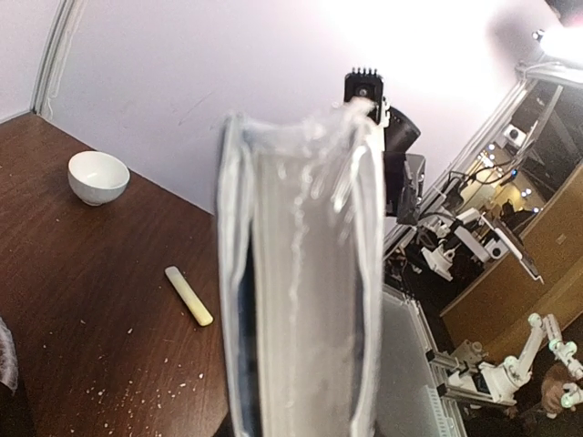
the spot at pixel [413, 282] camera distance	1.119 m
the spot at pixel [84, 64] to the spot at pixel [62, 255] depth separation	0.175 m
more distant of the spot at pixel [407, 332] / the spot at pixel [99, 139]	The spot at pixel [407, 332]
